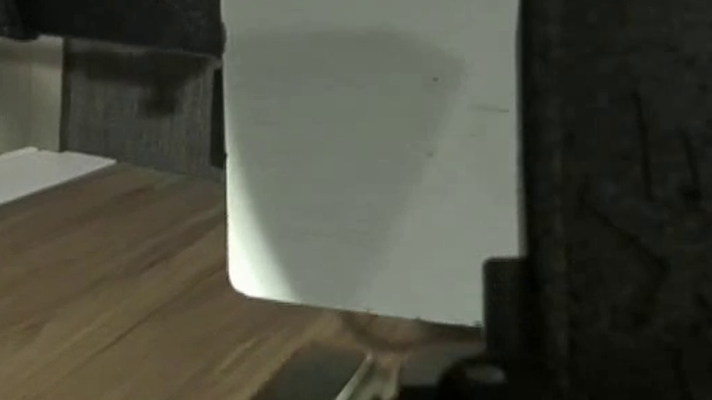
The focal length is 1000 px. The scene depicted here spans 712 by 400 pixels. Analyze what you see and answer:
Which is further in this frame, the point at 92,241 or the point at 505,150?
the point at 92,241

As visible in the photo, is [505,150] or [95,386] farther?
[95,386]

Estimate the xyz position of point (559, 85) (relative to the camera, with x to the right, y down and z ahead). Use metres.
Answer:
(0.034, -0.019, 0.164)

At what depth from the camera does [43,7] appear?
1.365 feet

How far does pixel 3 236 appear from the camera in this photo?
117.3 cm

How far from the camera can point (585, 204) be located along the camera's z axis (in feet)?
0.51

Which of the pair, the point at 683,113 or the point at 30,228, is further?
the point at 30,228

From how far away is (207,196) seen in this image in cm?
136.6

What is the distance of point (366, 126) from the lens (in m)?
0.32

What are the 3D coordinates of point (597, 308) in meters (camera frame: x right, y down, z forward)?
(0.037, 0.017, 0.151)

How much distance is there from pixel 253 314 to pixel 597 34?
883mm

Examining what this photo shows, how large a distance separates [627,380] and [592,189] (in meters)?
0.03

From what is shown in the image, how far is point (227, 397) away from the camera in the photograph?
870 mm

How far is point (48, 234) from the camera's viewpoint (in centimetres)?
119.4

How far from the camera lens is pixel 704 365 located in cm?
14.6

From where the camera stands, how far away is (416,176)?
0.31 meters

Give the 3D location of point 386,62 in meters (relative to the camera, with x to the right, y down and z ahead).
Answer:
(0.010, -0.042, 0.309)

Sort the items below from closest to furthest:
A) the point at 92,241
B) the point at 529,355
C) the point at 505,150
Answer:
the point at 529,355
the point at 505,150
the point at 92,241

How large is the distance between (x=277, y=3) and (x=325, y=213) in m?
0.07

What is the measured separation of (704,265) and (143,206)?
1.20 m

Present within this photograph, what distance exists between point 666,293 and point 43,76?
4.645 feet

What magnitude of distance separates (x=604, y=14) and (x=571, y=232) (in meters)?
0.04

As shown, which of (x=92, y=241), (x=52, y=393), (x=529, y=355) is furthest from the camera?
(x=92, y=241)
